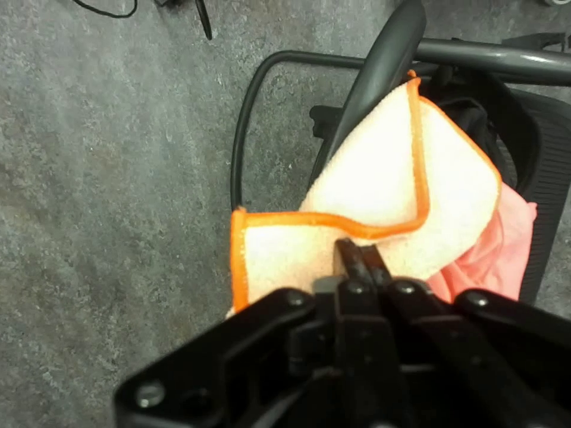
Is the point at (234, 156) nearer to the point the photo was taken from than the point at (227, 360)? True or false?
False
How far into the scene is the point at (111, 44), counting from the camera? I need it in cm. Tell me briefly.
Roughly 108.7 centimeters.
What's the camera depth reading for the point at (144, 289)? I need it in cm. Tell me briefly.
Approximately 128.9 centimeters.
